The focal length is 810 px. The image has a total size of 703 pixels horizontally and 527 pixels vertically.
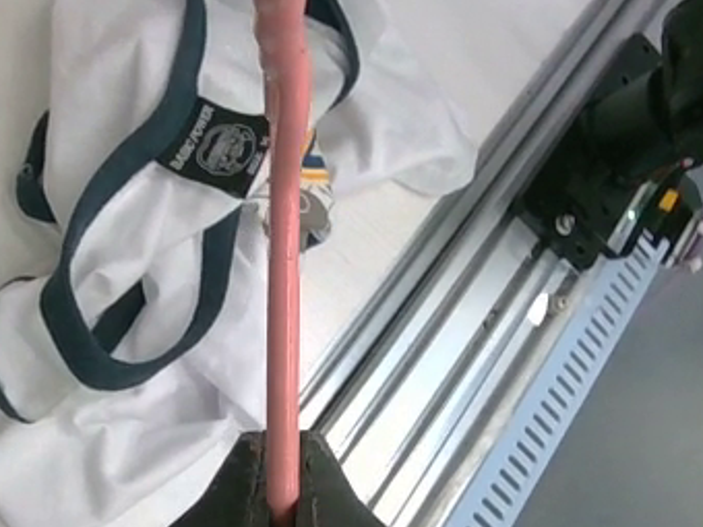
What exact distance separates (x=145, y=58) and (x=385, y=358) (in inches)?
8.53

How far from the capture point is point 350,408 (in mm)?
453

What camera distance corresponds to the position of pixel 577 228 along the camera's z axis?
1.816 ft

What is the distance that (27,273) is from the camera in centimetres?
38.6

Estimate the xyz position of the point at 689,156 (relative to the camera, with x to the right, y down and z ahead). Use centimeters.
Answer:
(20.4, -6.4, 51.7)

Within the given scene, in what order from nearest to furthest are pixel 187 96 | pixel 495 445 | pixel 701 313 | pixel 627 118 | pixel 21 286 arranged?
pixel 21 286
pixel 187 96
pixel 495 445
pixel 627 118
pixel 701 313

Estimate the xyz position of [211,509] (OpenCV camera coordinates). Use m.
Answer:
(-0.018, 0.031, 0.099)

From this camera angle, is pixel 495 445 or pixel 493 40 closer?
pixel 495 445

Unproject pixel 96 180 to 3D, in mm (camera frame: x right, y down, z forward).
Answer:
(-102, -33, 320)

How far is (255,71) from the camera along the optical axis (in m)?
0.394

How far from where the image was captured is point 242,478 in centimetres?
11.1

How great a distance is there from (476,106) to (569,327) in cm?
15.9

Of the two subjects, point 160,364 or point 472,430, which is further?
point 472,430

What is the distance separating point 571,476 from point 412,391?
0.125 meters

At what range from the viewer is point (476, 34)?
1.882 ft

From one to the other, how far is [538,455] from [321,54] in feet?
0.896

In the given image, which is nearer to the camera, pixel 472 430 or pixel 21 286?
pixel 21 286

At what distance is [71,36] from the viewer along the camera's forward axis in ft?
1.217

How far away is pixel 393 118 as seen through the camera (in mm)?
471

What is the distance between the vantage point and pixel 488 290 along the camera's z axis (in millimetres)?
522

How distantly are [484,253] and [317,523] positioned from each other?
44.4 cm

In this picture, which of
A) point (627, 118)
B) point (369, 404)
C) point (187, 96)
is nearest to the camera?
point (187, 96)

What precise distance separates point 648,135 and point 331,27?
0.227m
